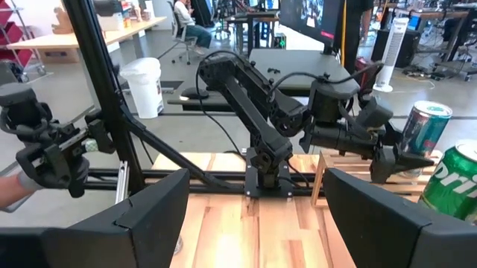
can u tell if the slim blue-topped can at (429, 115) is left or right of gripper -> right
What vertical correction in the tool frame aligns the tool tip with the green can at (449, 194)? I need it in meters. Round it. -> 0.13 down
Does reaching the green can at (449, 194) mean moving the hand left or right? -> right
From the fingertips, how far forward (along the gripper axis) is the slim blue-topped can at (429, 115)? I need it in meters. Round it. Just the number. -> 0.27
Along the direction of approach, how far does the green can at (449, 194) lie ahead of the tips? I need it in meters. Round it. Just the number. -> 0.18
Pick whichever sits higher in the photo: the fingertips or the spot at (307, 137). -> the spot at (307, 137)
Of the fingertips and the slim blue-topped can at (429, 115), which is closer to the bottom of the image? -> the fingertips
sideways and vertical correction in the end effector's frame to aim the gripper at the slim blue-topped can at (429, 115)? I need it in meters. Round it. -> 0.30 right; 0.05 down
